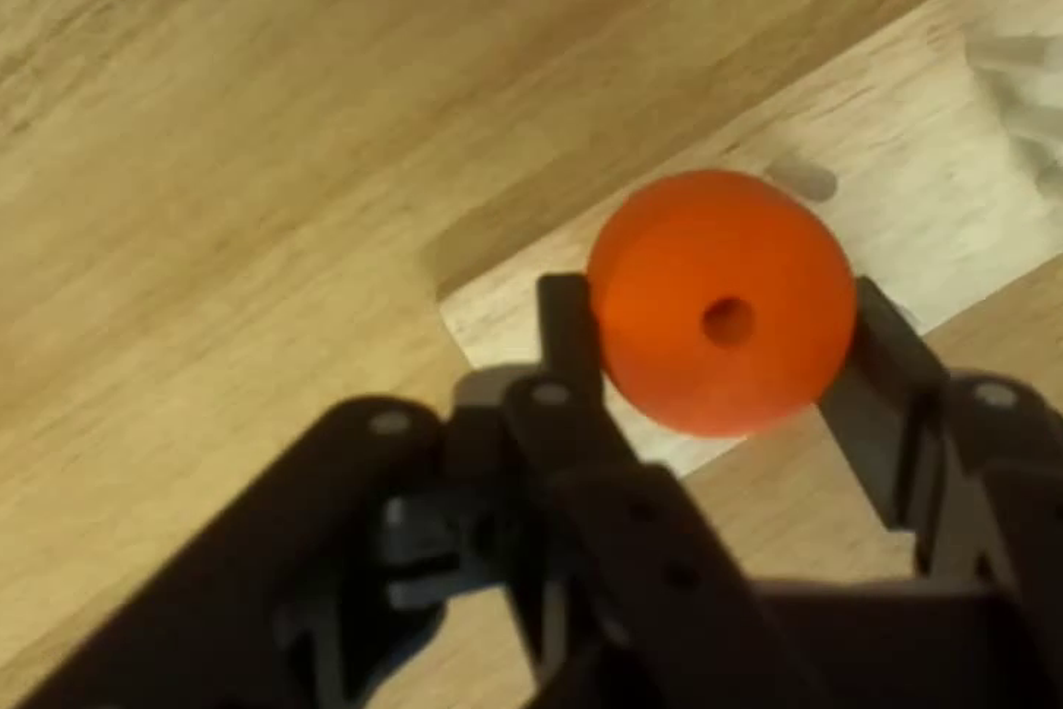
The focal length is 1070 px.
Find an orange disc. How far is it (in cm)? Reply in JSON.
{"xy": [723, 288], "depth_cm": 14.7}
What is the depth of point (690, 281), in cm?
14.7
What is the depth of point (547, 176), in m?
0.20
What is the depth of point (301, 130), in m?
0.20
